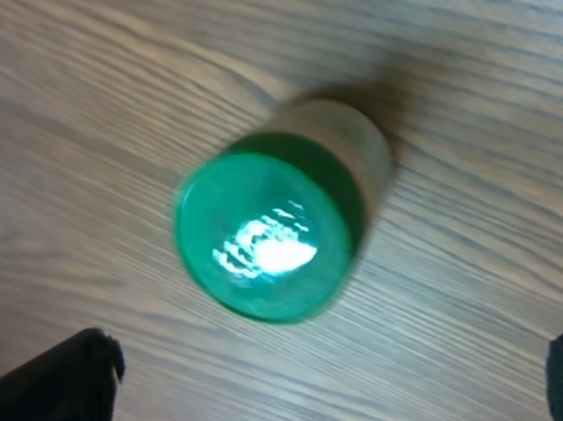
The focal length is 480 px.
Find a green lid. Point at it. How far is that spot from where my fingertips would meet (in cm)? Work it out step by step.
Where the fingertips would meet: at (341, 356), depth ~ 9.5 cm
Green lid: at (269, 218), depth ~ 14.9 cm
Ahead = object depth - fingertip depth = 14.9 - 9.5 = 5.4 cm
Right of the fingertips ~ -2.3 cm
Down from the fingertips ~ -2.3 cm
Total distance = sqrt(ahead**2 + right**2 + down**2) = sqrt(5.4**2 + (-2.3)**2 + (-2.3)**2) = 6.3 cm
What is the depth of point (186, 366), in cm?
31.5
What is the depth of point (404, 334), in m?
0.260
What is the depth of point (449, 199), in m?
0.225
